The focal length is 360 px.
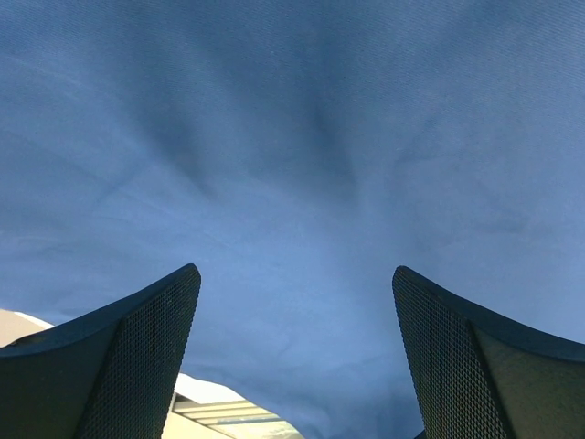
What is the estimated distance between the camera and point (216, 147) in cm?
14.9

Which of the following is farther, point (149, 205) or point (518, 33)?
point (149, 205)

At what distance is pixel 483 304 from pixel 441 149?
13.4 centimetres

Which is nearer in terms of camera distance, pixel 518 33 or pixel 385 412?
pixel 518 33

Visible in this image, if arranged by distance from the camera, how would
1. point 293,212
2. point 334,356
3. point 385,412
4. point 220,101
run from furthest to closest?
point 385,412
point 334,356
point 293,212
point 220,101

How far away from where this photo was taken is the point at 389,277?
8.38 inches

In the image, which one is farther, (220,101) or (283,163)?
(283,163)

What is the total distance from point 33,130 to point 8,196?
5.2 cm

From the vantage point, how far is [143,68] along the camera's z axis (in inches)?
4.90

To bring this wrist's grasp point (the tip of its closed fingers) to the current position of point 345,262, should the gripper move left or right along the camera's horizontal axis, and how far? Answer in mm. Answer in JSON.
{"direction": "right", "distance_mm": 28}

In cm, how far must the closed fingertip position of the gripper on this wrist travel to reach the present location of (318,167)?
4.5

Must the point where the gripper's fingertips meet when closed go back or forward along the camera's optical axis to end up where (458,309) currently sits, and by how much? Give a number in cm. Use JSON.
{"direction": "back", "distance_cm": 5.3}

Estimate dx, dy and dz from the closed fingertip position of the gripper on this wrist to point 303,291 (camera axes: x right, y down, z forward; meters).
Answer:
(0.004, 0.024, 0.080)

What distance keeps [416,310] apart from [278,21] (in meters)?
0.104

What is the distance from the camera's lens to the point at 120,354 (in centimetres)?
8.3

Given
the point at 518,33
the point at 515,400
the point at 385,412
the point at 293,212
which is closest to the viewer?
the point at 515,400

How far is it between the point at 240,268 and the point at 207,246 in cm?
2.6

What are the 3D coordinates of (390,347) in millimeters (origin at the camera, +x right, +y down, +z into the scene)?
(73, 99, 283)

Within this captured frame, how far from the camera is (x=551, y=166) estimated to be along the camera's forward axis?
14.8 centimetres

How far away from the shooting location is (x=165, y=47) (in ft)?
0.390

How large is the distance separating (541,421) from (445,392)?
0.037 meters

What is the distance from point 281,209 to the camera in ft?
0.573

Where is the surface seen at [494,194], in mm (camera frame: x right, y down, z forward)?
(89, -13, 161)

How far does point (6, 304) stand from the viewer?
25.5 centimetres

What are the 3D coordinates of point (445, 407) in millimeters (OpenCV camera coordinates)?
(40, 51, 97)

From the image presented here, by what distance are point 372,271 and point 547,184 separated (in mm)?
97

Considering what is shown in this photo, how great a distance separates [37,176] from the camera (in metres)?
0.164
